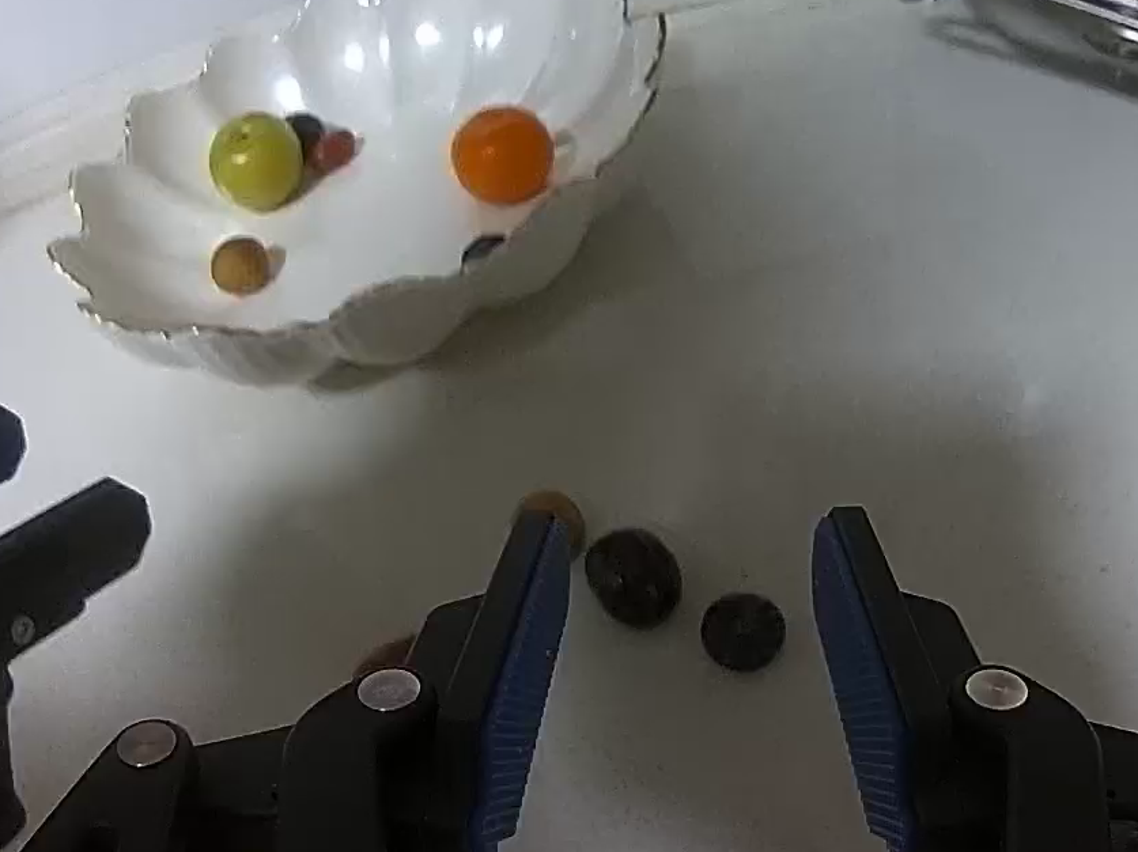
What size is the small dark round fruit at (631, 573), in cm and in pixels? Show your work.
True size: about 2.8 cm
Edges: (603, 535), (665, 618)
Size in pixels = sqrt((665 - 603)^2 + (618 - 535)^2) = 104 px
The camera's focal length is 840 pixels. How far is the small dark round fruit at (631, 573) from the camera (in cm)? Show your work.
Depth = focal length * true size / size in pixels = 840 * 2.8 / 104 = 22.6 cm
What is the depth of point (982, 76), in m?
0.426
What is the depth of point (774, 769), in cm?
19.2
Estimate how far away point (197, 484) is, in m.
0.271
